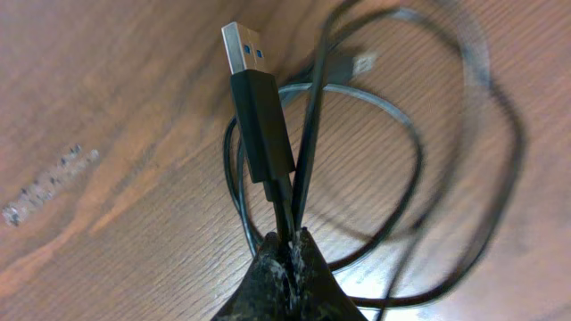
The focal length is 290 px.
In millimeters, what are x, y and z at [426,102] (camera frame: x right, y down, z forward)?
(91, -36, 183)

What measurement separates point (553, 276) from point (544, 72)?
0.132 meters

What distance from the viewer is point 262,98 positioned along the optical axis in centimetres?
9.6

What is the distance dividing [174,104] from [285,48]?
81mm

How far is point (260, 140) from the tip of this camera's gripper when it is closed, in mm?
42

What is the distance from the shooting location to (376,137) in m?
0.185

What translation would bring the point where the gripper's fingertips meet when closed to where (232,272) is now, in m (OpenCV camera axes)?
(-0.034, 0.041, 0.099)

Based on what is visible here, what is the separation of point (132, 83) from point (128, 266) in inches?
4.86

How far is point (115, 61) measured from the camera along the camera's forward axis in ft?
0.620

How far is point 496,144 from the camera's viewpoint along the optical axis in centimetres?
18.3

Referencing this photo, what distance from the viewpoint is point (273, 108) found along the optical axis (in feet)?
0.323

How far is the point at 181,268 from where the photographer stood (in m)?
0.195

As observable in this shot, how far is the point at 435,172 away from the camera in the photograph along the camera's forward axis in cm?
18.5

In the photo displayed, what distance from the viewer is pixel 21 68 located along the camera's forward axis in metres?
0.191

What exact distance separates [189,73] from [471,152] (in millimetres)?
189

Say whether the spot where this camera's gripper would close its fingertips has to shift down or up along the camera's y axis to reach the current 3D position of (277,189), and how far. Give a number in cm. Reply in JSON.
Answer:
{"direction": "up", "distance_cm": 2.5}

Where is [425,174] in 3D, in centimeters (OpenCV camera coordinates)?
(9.1, 1.0, 18.5)

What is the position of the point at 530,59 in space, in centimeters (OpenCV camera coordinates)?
(15.5, -6.3, 18.0)

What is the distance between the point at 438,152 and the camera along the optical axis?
185mm

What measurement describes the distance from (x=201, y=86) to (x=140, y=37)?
0.169ft

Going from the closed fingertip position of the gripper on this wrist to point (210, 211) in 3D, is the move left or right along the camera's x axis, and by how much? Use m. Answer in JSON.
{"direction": "left", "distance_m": 0.048}

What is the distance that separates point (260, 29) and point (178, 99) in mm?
69
